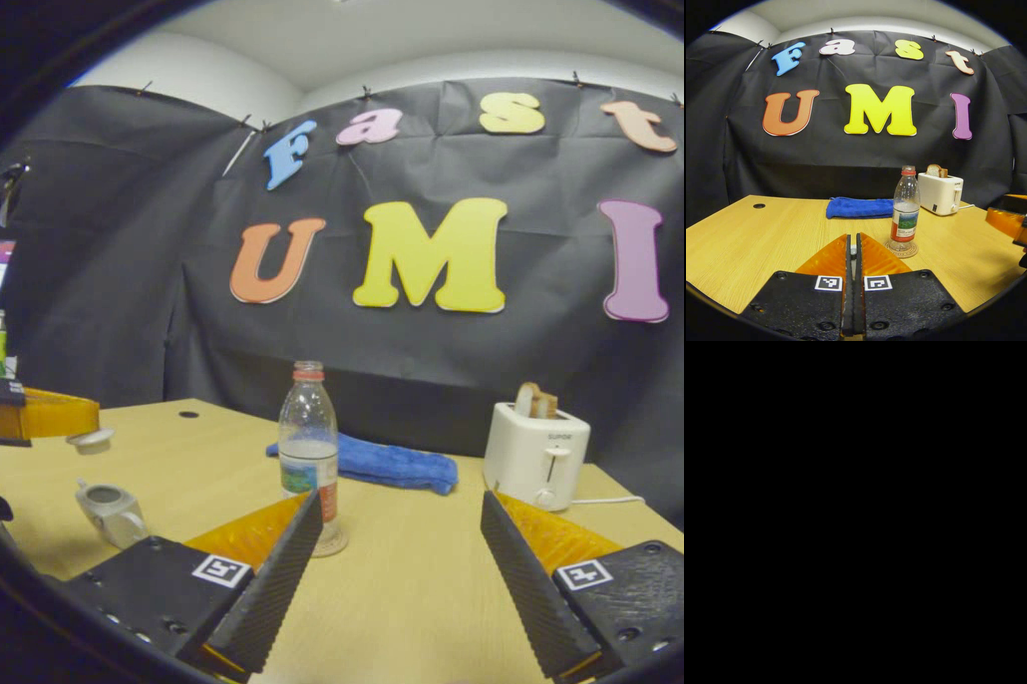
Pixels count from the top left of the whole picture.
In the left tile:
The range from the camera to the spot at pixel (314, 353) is 80 cm.
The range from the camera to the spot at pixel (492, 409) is 60 cm.
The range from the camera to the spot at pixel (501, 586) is 21 cm.
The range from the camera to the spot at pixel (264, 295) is 93 cm.
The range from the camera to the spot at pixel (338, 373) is 76 cm.
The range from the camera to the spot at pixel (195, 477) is 44 cm.
